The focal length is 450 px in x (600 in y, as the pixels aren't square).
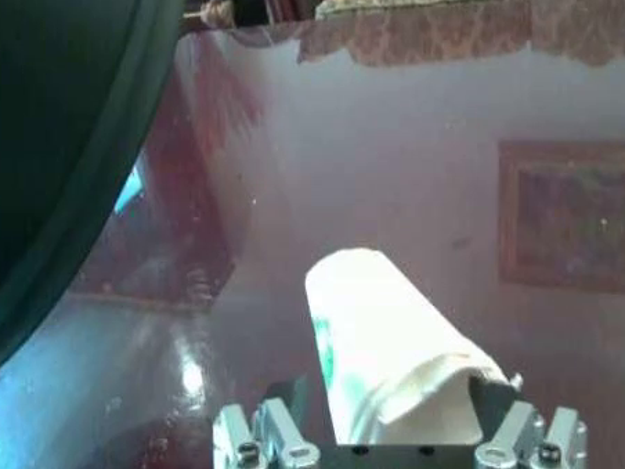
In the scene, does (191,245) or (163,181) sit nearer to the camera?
(191,245)

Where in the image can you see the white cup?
(385, 359)

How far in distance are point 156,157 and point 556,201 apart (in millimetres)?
444

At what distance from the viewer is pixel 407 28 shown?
0.731 metres

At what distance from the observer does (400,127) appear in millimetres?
494

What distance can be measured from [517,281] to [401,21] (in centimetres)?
55.0

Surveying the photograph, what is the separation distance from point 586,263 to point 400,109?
280mm

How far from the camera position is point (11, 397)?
1.080ft

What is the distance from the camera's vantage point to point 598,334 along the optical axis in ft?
0.830

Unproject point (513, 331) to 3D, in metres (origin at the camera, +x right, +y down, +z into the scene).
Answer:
(0.126, 0.045, 0.268)

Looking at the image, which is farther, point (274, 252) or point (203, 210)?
point (203, 210)

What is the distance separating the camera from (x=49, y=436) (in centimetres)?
29.8

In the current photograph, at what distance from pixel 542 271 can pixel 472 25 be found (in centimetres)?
47.4

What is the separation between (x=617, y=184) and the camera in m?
0.344

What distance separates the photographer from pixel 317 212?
0.409 m

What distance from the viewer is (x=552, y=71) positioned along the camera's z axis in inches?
20.27

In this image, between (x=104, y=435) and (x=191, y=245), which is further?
(x=191, y=245)

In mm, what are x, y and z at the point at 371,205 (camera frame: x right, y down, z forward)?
(53, -19, 399)
